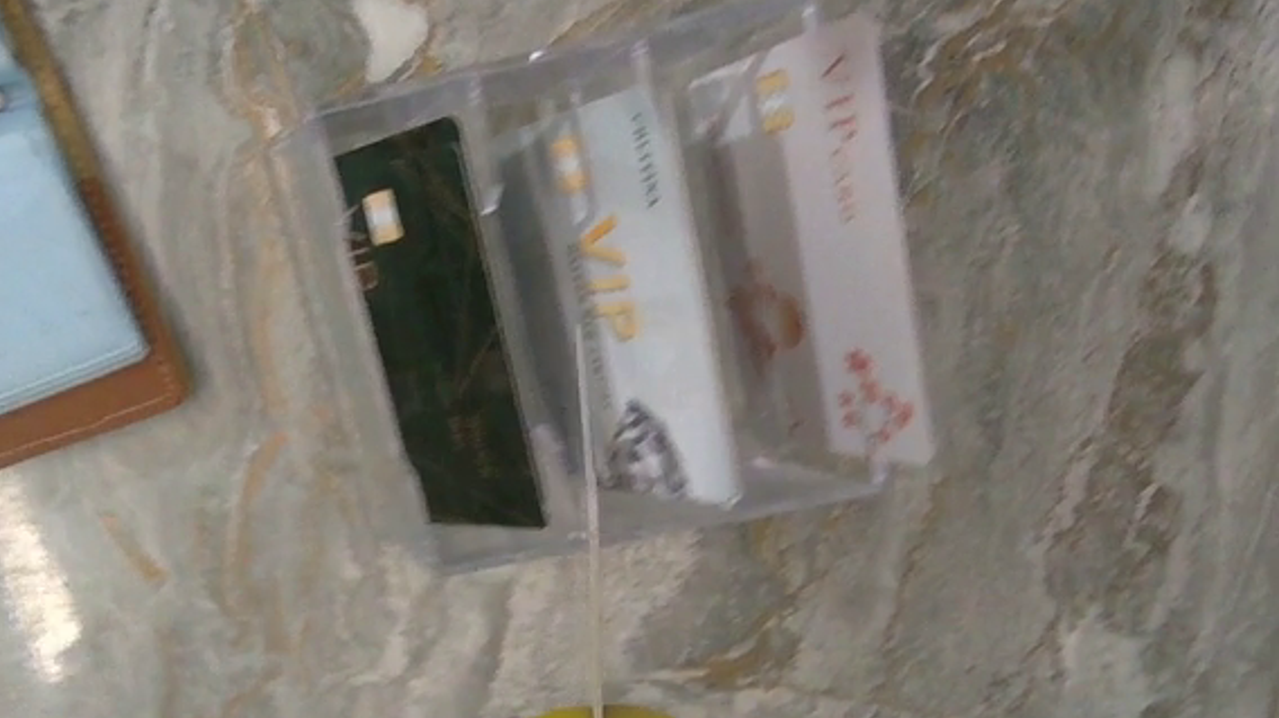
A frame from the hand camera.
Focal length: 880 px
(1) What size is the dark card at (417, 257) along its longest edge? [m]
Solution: 0.088 meters
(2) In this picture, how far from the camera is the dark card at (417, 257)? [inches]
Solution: 7.6 inches
